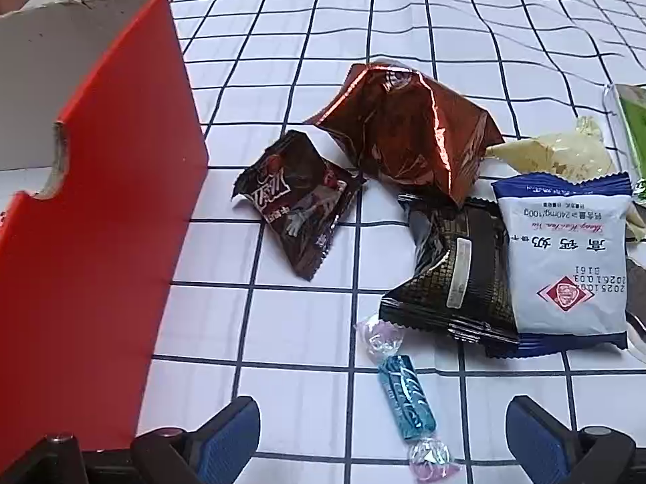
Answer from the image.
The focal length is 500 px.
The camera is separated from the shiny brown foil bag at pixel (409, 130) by 228 millimetres.
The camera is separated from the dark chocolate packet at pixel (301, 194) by 217 millimetres.
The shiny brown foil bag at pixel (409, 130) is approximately 76 millimetres in width.
